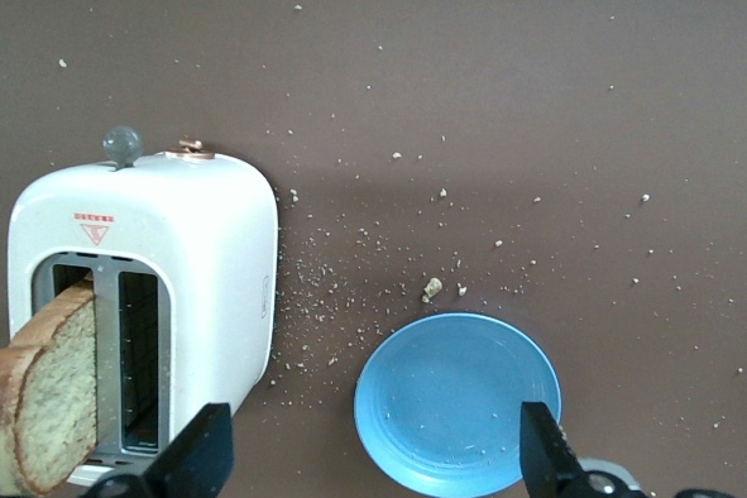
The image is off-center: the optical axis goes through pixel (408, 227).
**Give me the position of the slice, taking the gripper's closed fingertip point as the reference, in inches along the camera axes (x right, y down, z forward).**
(-7.4, 0.4, 4.1)

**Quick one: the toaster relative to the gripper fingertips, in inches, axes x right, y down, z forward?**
(-5.2, -2.4, 5.1)

